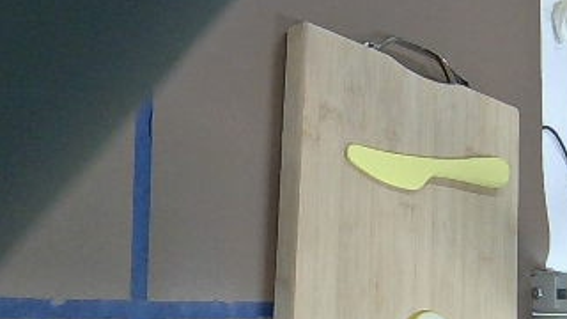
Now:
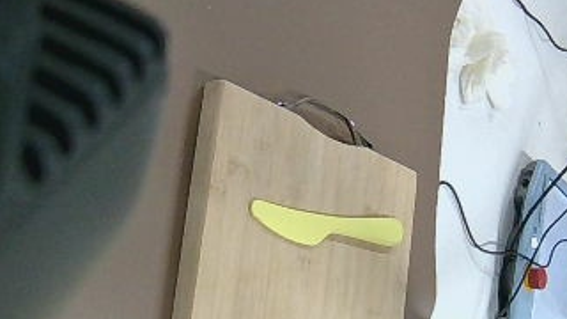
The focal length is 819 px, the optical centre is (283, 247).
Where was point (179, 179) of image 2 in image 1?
[271, 129]
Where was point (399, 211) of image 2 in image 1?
[503, 151]
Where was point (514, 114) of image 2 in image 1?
out of view
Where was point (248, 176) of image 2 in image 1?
[341, 120]
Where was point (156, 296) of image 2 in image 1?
[258, 251]
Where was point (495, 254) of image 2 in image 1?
out of view
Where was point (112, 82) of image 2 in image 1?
moved
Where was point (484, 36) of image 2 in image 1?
out of view
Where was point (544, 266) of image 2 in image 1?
out of view
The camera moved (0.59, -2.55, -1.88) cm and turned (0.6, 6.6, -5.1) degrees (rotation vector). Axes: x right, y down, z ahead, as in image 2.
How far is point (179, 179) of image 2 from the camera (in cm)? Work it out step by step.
Match in image 1: (271, 129)
Lens distortion: small
Without the rotation = (271, 129) rotated by (-0.6, -6.6, 5.1) degrees = (187, 132)
Shift in y = 132 − 179 = -47 px
Pixels from centre = 132 − 247 = -115 px
Depth = (focal length × move down − pixels from centre × move ahead) ÷ shift = (819 × (-2.55) − (-115) × (-1.88)) ÷ (-47) = (-2088.45 − 216.2) ÷ (-47) = -2304.65 ÷ (-47) = 49.0 cm
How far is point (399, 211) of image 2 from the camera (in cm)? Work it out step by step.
Match in image 1: (503, 151)
Lens distortion: small
Without the rotation = (503, 151) rotated by (-0.6, -6.6, 5.1) degrees = (411, 177)
Shift in y = 177 − 211 = -34 px
Pixels from centre = 177 − 247 = -70 px
Depth = (focal length × move down − pixels from centre × move ahead) ÷ shift = (819 × (-2.55) − (-70) × (-1.88)) ÷ (-34) = (-2088.45 − 131.6) ÷ (-34) = -2220.05 ÷ (-34) = 65.3 cm
